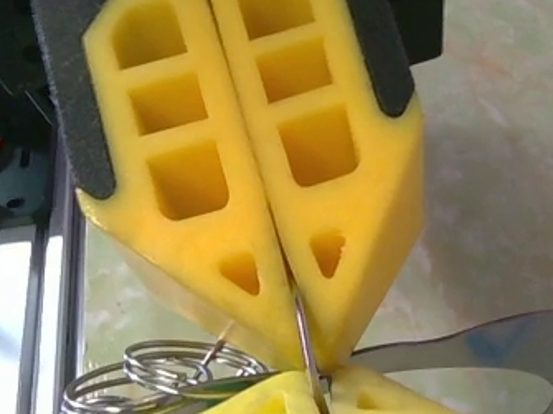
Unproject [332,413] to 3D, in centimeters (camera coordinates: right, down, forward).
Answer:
(0.7, 2.4, 7.9)

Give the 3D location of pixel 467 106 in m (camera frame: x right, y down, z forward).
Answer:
(0.130, -0.068, 0.427)

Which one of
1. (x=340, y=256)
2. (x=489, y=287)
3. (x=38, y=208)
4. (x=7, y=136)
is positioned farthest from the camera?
(x=7, y=136)

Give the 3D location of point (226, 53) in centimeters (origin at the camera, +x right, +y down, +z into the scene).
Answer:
(-0.7, -2.3, 9.4)

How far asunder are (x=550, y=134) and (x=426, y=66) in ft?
0.322

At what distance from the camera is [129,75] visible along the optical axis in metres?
0.095

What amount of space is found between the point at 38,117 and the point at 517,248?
12.21 inches

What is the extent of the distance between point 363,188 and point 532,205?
32.3cm

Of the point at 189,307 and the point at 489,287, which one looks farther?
the point at 489,287

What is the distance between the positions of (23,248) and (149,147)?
327 mm

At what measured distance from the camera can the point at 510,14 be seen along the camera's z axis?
47.5 cm

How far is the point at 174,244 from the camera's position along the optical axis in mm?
90

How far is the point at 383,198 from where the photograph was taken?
8.9cm

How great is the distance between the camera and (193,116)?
9.9cm

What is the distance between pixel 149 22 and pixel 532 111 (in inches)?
14.78

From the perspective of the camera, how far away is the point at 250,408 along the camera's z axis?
8.2 centimetres

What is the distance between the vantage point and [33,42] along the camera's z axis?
0.424ft

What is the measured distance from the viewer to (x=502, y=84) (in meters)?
0.435

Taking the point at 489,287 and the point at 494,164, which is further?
the point at 494,164

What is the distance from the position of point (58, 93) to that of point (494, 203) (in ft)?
1.081

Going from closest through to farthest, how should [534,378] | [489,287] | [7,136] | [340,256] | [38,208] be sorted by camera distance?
[340,256] < [534,378] < [489,287] < [38,208] < [7,136]

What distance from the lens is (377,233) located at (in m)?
0.089

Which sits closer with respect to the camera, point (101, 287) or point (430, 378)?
point (430, 378)
